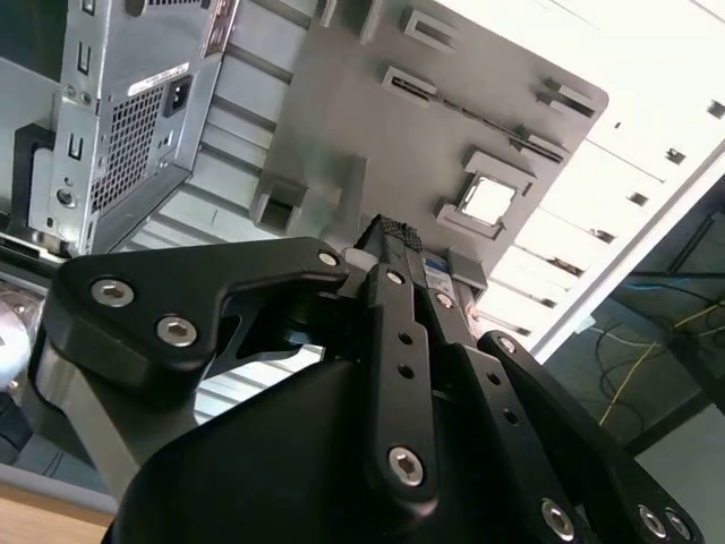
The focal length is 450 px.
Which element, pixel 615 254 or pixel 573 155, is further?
pixel 615 254

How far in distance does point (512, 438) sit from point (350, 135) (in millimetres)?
298

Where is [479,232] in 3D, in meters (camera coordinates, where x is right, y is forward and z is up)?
(0.099, 0.374, 0.030)

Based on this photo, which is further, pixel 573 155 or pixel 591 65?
pixel 573 155

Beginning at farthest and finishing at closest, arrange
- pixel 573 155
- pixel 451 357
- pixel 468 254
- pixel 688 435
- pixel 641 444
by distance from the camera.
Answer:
1. pixel 641 444
2. pixel 688 435
3. pixel 468 254
4. pixel 573 155
5. pixel 451 357

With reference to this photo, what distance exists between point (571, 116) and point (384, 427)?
0.306 meters

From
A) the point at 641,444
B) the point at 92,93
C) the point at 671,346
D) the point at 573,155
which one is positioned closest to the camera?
the point at 92,93

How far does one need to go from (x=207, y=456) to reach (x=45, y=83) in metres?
0.199

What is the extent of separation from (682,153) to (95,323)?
419 millimetres

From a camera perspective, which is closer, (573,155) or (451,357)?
(451,357)

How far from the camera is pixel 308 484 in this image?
0.064m

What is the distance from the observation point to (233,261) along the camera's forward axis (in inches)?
3.86

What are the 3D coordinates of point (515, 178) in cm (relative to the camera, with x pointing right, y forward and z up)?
(12.1, 34.9, 7.0)

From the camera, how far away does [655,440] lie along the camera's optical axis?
1687mm

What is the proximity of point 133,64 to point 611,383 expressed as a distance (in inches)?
70.88

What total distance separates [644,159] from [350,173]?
233mm

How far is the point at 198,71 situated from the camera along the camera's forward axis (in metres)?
0.317

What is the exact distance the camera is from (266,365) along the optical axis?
0.486m

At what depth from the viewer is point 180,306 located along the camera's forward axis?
7.9 cm

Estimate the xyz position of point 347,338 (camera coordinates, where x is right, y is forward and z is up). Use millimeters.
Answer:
(-3, 114, -18)

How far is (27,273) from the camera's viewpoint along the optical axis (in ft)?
0.736

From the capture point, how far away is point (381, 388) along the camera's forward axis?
7.9 centimetres

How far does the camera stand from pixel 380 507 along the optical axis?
0.061m
